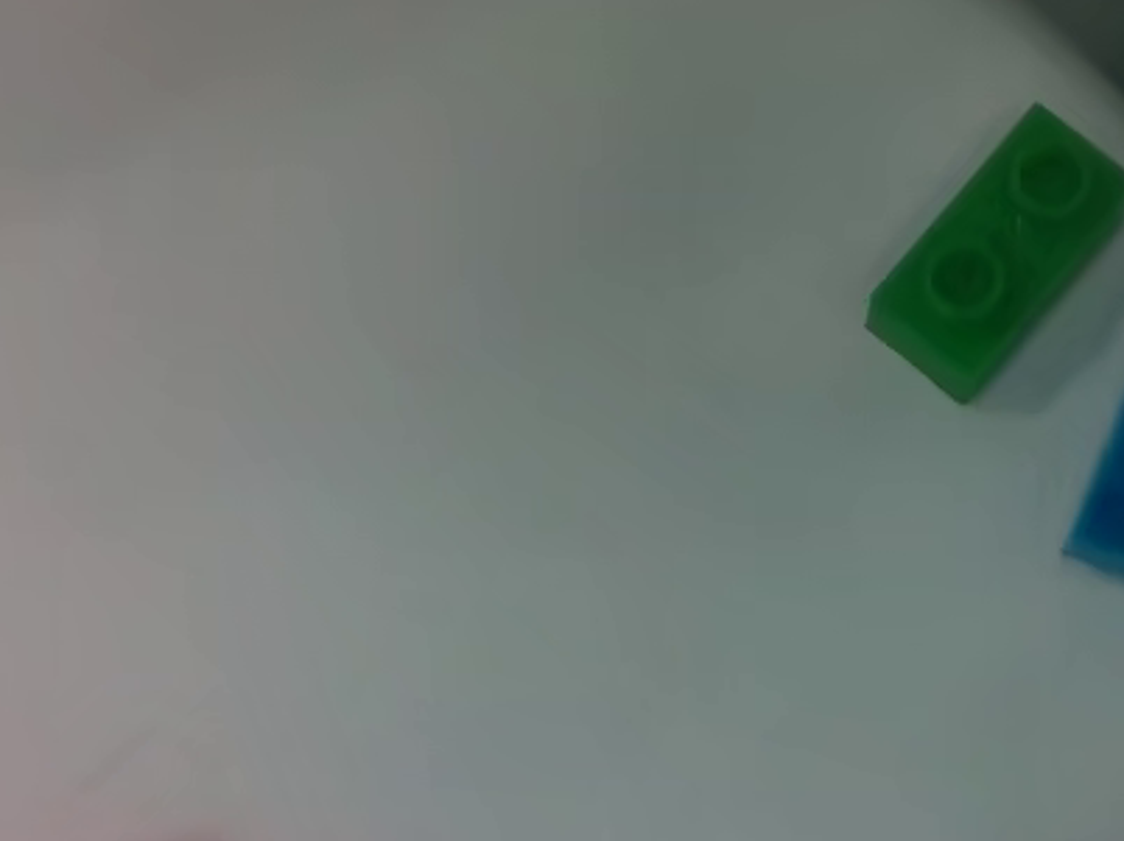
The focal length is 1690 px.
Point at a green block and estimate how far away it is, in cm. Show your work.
Position in the image: (999, 252)
Endpoints: (915, 365), (1094, 146)
Size in the image = √((1094 − 915)² + (365 − 146)²) = 283 px
Real size ≈ 3.3 cm
Depth = focal length × real size ÷ size in the image = 1690 × 3.3 ÷ 283 = 19.7 cm
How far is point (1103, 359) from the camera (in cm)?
21.0
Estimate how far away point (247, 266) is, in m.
0.210
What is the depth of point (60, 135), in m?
0.212
